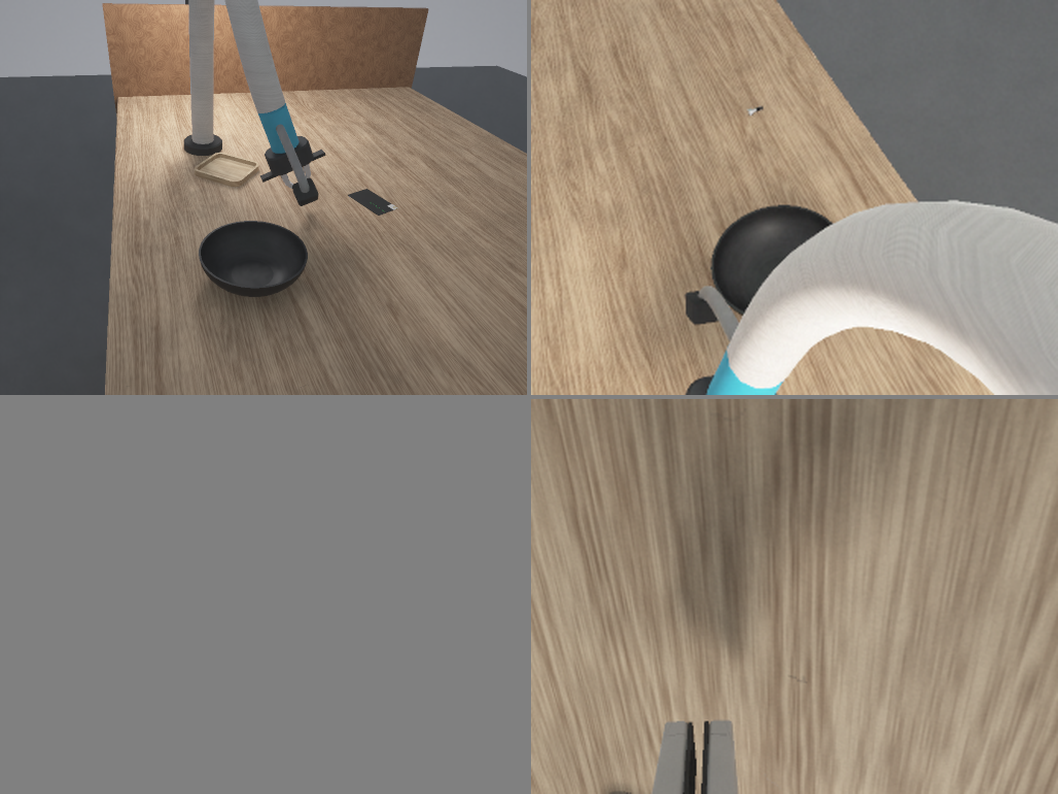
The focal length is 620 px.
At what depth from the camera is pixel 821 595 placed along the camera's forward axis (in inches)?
4.46

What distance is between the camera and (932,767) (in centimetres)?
12.9

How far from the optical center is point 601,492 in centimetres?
11.6

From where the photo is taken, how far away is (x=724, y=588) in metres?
0.119

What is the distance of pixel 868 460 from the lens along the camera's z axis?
0.315ft

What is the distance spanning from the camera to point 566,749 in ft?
0.559

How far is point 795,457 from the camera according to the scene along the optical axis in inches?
3.92

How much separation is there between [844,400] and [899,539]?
0.024 meters

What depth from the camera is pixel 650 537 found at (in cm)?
11.8

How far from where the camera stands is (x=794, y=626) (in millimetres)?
119

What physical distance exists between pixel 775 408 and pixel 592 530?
4.8cm

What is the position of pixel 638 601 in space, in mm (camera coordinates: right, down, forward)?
(-33, 1, 129)

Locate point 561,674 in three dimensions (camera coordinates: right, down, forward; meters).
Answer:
(-0.058, 0.020, 0.152)

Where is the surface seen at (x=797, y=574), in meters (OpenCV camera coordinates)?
(0.000, -0.004, 0.112)
